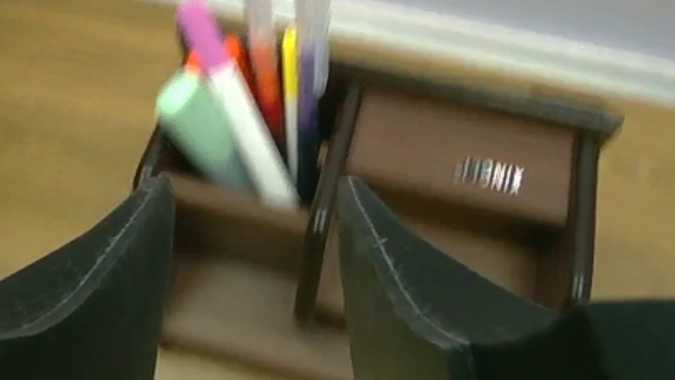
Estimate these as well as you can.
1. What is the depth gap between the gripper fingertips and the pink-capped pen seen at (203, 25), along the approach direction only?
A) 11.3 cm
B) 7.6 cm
A
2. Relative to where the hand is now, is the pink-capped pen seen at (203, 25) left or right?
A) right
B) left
B
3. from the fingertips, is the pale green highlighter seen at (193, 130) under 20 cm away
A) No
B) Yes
B
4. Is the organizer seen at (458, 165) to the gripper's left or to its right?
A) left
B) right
B
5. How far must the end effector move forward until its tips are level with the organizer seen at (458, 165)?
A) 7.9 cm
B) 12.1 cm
A
